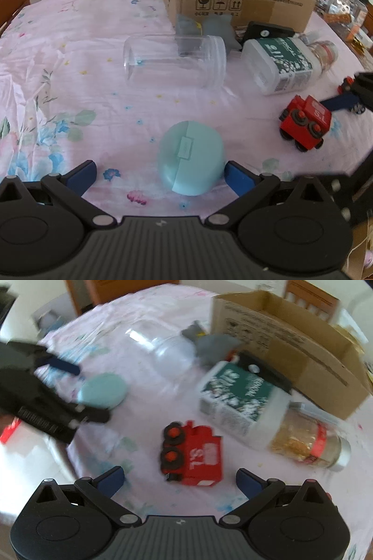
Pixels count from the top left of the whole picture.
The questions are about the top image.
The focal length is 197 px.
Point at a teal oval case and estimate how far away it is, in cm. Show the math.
Location: (190, 156)
Endpoints: (157, 161), (224, 155)
Size in the image = sqrt((224 - 157)^2 + (161 - 155)^2) = 67 px
Actual size: about 4.6 cm
Depth = focal length * actual size / size in the image = 197 * 4.6 / 67 = 13.5 cm
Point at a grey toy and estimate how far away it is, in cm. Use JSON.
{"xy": [205, 28], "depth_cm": 19.8}
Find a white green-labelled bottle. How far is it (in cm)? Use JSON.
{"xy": [281, 62], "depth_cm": 16.4}
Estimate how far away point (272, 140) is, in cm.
16.2
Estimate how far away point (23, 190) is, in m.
0.067
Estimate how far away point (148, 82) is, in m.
0.194
